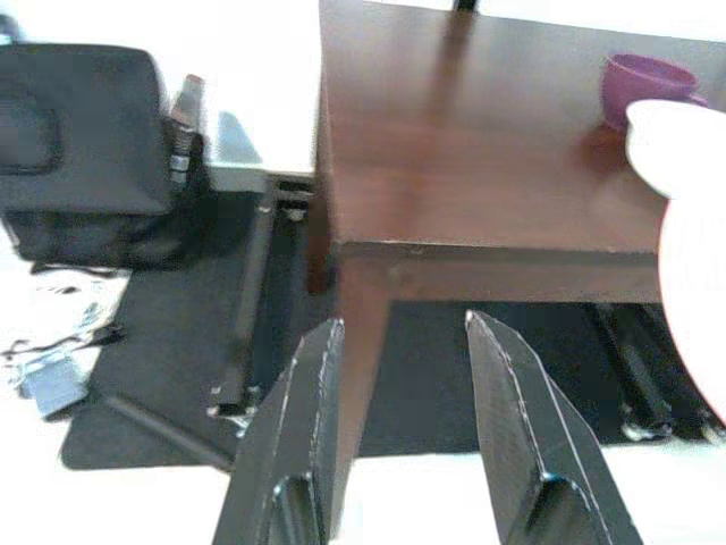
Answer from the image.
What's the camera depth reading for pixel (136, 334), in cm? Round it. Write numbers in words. one hundred two centimetres
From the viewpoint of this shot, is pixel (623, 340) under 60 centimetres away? no
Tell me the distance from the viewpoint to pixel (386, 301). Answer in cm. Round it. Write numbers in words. thirty-five centimetres
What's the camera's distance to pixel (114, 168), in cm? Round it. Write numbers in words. ninety-six centimetres
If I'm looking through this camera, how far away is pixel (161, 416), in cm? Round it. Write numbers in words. eighty-eight centimetres
